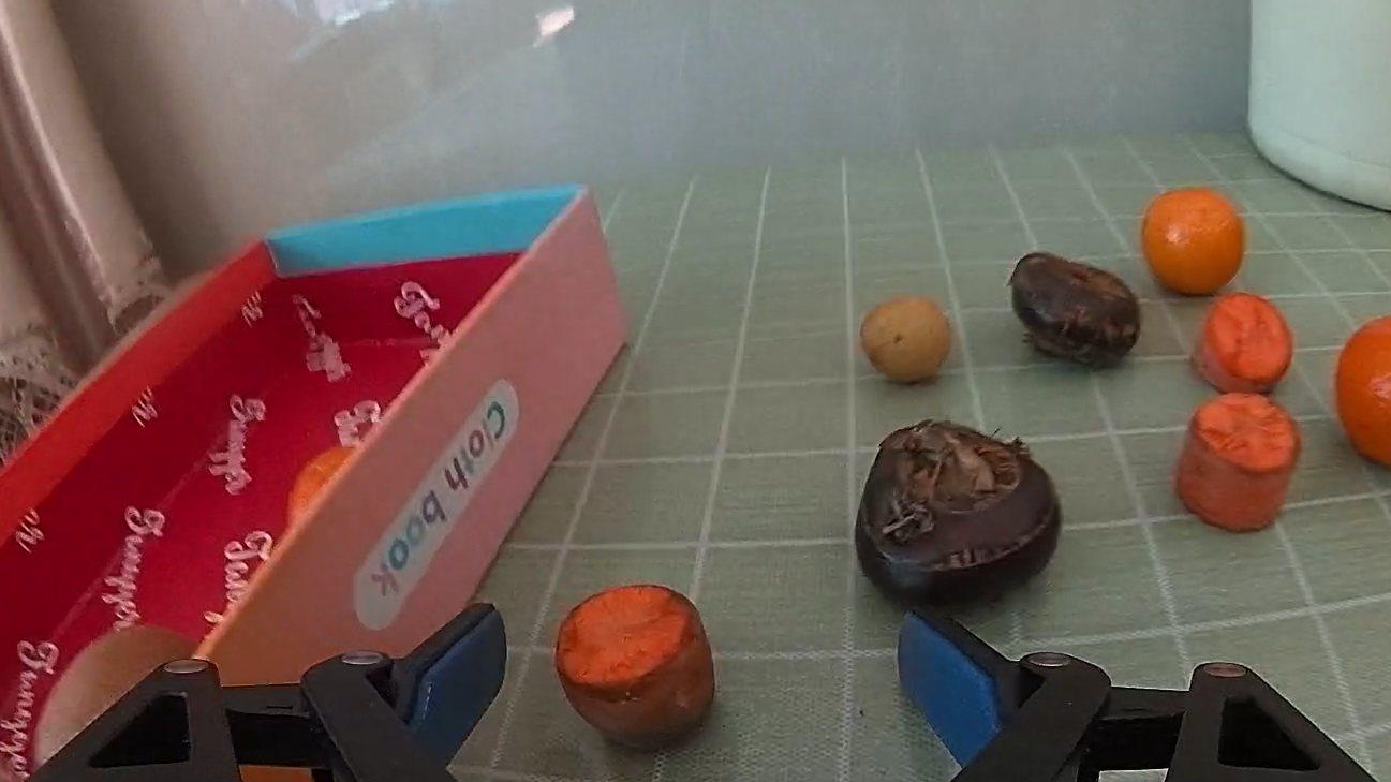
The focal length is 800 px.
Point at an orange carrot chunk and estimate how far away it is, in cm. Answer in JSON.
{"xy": [637, 664], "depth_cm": 14.6}
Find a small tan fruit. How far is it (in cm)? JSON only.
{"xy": [905, 339], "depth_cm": 22.8}
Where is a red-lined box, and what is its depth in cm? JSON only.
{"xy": [447, 501], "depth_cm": 19.0}
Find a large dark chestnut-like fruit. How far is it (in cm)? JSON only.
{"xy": [957, 514], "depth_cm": 16.2}
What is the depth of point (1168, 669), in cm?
14.6
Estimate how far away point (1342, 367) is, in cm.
16.8
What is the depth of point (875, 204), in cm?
34.3
